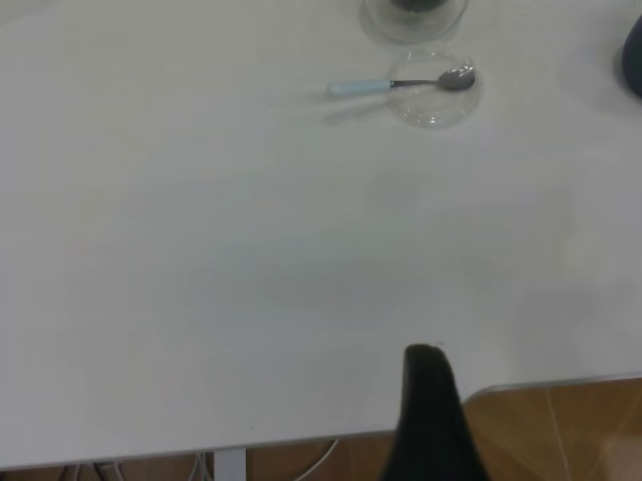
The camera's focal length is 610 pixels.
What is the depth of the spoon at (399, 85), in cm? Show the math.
Actual span ≈ 13.5 cm
Edges: (331, 94), (476, 76)
Span in the image = √((476 − 331)² + (94 − 76)²) = 146 px
Depth = focal length × actual span ÷ span in the image = 610 × 13.5 ÷ 146 = 56.4 cm
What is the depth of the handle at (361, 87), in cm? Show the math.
Actual span ≈ 5.7 cm
Edges: (328, 89), (389, 86)
Span in the image = √((389 − 328)² + (89 − 86)²) = 61 px
Depth = focal length × actual span ÷ span in the image = 610 × 5.7 ÷ 61 = 57.0 cm
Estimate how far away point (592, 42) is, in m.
0.59
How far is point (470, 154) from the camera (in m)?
0.55
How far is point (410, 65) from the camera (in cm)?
58.9
